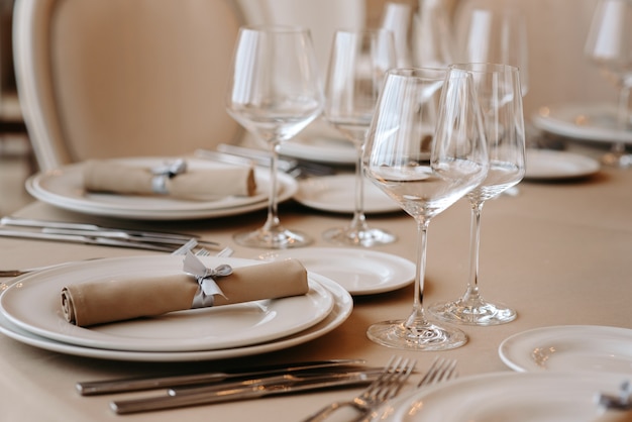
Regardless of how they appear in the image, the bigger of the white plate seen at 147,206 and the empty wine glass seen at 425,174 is the white plate.
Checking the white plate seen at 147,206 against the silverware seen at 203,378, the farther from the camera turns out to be the white plate.
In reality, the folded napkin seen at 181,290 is 4.2 centimetres wide.
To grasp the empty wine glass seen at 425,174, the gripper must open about 9.6 centimetres.
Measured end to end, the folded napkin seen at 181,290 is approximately 20.2 centimetres.
